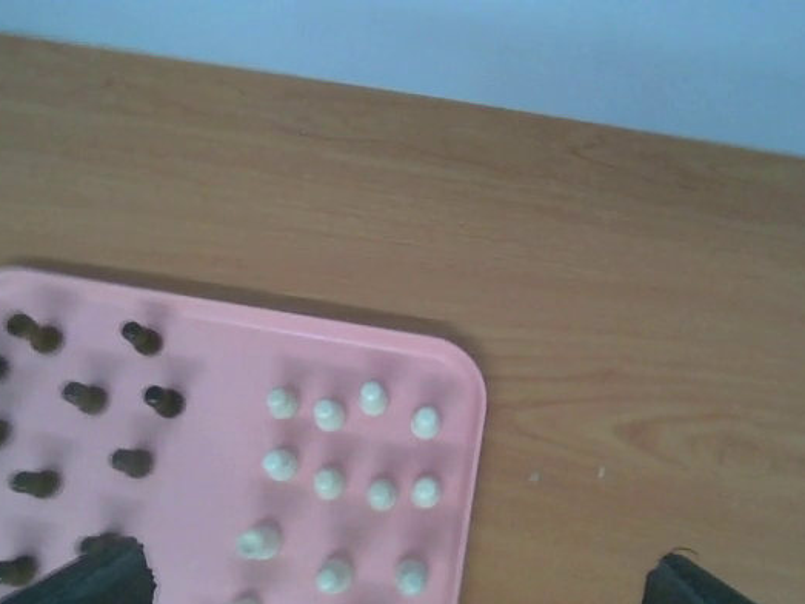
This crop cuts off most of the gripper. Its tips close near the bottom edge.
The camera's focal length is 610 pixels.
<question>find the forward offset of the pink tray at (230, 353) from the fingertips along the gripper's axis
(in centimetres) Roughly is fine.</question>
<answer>The pink tray at (230, 353) is 23cm ahead.</answer>
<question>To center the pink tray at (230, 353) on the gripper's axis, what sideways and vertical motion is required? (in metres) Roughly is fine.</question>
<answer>The gripper should go 0.10m to the left and 0.07m down.</answer>
